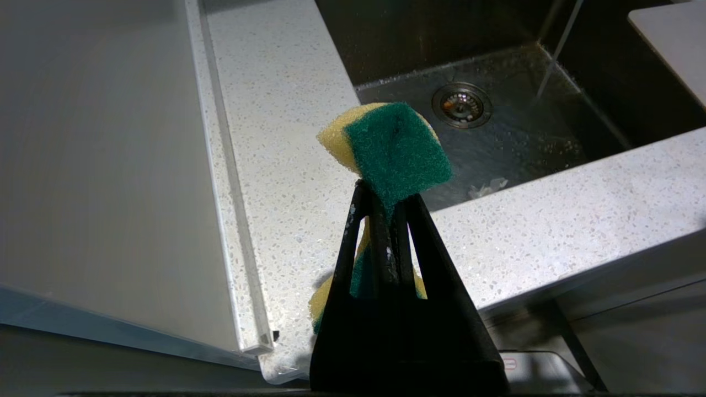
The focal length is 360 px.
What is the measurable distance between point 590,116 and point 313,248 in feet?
2.041

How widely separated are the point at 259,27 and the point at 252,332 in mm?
352

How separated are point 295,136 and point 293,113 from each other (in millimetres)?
27

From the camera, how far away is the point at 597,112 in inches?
26.10

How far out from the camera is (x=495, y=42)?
2.364ft

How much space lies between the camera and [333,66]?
0.401 m

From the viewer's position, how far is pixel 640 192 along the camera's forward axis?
0.351 meters

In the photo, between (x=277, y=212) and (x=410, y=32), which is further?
(x=410, y=32)

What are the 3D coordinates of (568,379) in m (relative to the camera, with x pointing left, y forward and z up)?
(-0.498, 0.825, -0.407)

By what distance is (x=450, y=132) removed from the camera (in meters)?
0.652

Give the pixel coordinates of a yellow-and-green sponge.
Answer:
(394, 148)

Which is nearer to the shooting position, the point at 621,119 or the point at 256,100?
the point at 256,100

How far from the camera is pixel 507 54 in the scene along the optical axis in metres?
0.737

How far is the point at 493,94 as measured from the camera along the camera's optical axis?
69.1cm

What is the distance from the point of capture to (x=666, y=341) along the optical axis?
0.702m

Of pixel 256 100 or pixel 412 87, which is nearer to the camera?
pixel 256 100

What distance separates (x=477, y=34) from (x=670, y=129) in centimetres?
35.6

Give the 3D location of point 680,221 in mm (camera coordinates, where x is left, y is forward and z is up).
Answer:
(-308, 337, -17)
